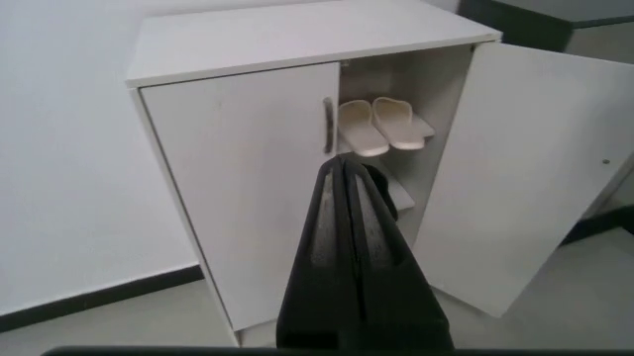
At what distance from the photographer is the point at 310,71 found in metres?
0.382

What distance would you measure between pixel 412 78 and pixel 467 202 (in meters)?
0.267

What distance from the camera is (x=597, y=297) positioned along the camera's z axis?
37.56 inches

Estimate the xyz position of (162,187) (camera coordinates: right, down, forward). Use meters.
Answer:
(-0.342, 0.010, 0.724)

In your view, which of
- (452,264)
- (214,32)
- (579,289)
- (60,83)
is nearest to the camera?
(214,32)

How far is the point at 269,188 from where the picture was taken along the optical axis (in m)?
0.475

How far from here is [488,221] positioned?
597mm

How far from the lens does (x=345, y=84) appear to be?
702mm

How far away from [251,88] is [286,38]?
0.294ft

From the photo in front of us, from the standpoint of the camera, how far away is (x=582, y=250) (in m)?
1.055

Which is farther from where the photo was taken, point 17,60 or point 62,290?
point 62,290

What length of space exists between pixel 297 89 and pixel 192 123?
0.129m

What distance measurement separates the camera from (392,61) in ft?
2.330

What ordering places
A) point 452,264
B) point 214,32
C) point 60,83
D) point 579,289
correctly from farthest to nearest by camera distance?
point 579,289
point 452,264
point 60,83
point 214,32

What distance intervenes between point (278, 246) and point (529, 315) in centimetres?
79.1

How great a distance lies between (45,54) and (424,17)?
59.8 cm

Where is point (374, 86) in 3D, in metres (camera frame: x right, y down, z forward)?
(0.134, -0.219, 0.733)

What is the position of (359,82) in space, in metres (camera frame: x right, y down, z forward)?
(0.096, -0.222, 0.715)

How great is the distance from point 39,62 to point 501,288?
3.080ft

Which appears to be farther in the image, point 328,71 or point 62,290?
point 62,290

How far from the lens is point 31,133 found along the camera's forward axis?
577 millimetres

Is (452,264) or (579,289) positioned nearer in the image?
(452,264)

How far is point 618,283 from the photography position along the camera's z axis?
3.232 ft
